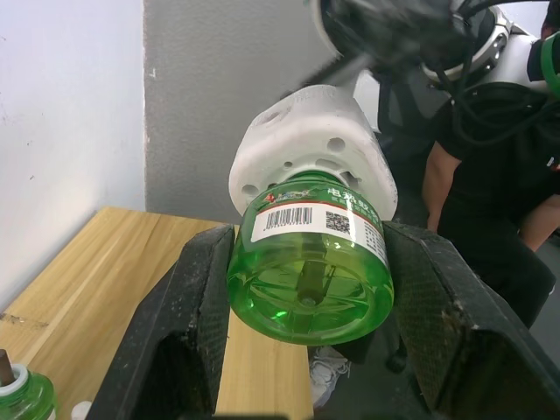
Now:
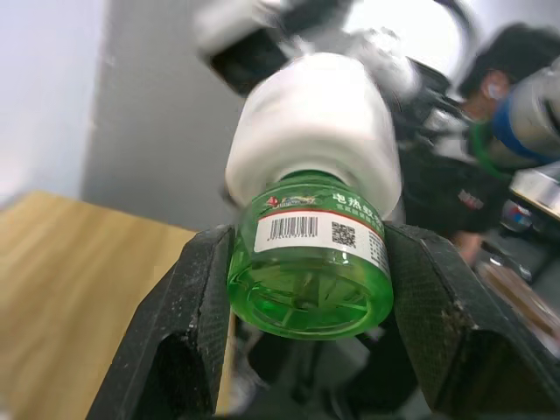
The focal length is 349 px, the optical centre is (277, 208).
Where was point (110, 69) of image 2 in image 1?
[155, 82]
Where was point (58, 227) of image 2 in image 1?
[129, 239]
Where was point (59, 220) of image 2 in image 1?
[129, 232]
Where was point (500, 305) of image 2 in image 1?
on the gripper
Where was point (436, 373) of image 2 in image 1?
on the gripper
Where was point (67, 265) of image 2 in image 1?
[141, 273]
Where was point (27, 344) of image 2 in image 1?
[114, 350]
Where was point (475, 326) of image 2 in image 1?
on the gripper
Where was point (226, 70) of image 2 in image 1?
moved
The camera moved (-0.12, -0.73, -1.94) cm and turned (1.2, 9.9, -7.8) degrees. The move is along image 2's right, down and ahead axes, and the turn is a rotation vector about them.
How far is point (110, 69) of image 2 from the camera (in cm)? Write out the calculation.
Same point in image 1: (155, 82)
Lens distortion: small
With the camera's turn undone = (155, 82) rotated by (-1.2, -9.9, 7.8) degrees = (104, 60)
Shift in y = 60 - 69 = -9 px, too small to triangulate
Depth ≈ 64.7 cm
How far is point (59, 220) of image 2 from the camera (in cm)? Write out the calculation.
Same point in image 1: (129, 232)
Lens distortion: small
With the camera's turn undone = (129, 232) rotated by (-1.2, -9.9, 7.8) degrees = (49, 215)
Shift in x = 49 - 59 = -10 px
Pixels from centre = 49 - 277 = -228 px
Depth = (focal length · move right - pixels from centre · move ahead) / shift = (349 · (-0.12) - (-228) · (-1.94)) / (-10) = (-41.88 - 442.32) / (-10) = -484.2 / (-10) = 48.4 cm
